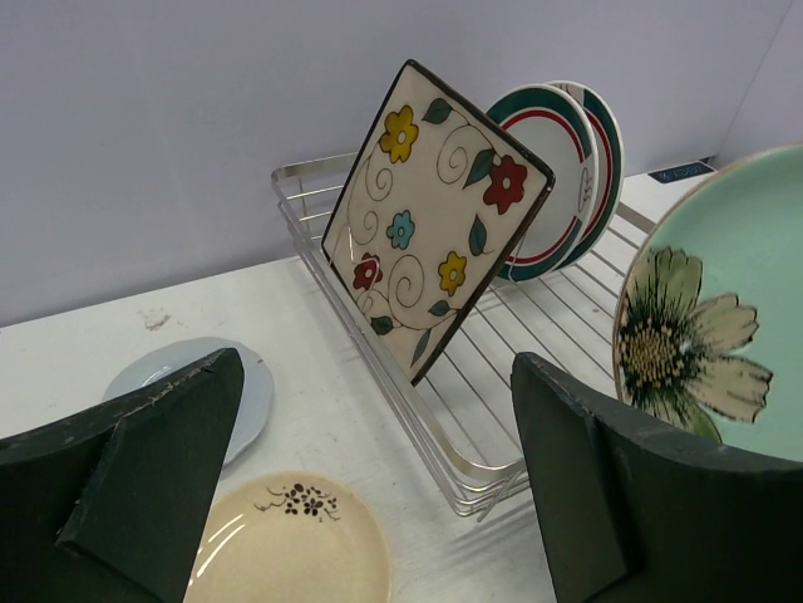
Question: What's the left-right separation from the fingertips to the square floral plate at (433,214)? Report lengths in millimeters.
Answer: Right 38 millimeters

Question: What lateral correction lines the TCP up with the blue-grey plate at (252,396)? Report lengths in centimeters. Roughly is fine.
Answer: Left 12 centimeters

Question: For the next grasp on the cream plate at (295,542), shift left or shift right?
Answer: Left

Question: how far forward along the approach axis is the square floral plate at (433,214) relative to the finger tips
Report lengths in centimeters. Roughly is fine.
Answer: Approximately 23 centimeters

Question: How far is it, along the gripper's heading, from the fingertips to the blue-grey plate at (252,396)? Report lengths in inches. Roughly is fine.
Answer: Approximately 5 inches

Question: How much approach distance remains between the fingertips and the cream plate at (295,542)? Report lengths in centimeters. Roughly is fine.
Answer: Approximately 1 centimeter

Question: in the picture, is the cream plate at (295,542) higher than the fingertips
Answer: No

